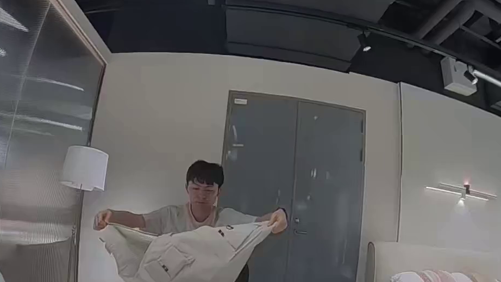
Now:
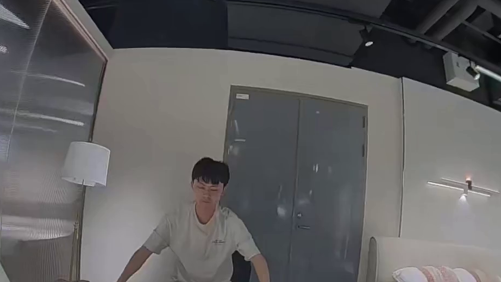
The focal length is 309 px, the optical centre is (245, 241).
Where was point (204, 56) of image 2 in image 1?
[203, 61]
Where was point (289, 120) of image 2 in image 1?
[287, 125]
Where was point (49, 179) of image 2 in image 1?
[47, 183]
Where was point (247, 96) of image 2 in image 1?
[245, 101]
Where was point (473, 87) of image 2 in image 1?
[470, 92]
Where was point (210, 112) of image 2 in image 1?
[208, 117]
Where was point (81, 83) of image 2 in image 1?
[80, 87]
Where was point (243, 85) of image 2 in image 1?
[241, 90]
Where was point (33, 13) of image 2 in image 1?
[32, 16]
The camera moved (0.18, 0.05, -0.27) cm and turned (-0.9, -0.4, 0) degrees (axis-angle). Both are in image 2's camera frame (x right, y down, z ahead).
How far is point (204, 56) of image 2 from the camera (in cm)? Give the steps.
Match in image 1: (203, 61)
Lens distortion: too large to triangulate
Depth ≈ 279.7 cm
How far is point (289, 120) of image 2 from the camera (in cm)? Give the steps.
Match in image 1: (287, 125)
Lens distortion: too large to triangulate
Depth ≈ 287.7 cm
